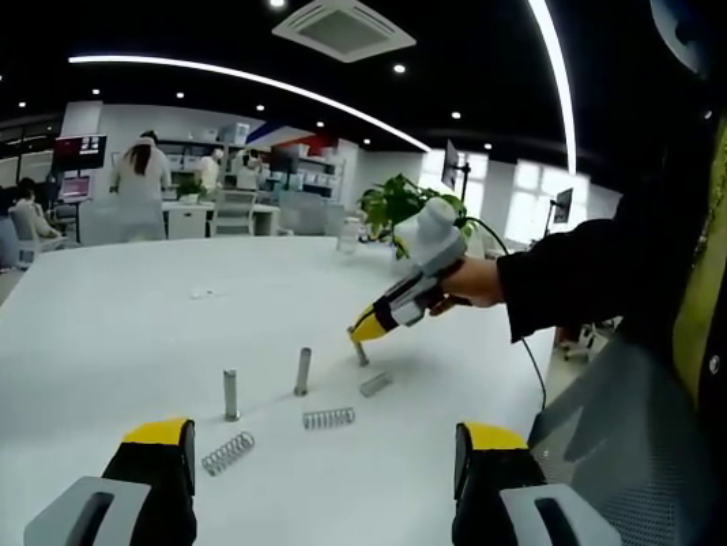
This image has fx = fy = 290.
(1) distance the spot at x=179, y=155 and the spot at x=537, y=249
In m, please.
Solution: roughly 5.72 meters
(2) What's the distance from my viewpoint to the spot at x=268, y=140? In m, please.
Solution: roughly 5.65 meters
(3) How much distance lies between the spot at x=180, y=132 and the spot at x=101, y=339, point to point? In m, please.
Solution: roughly 5.74 meters
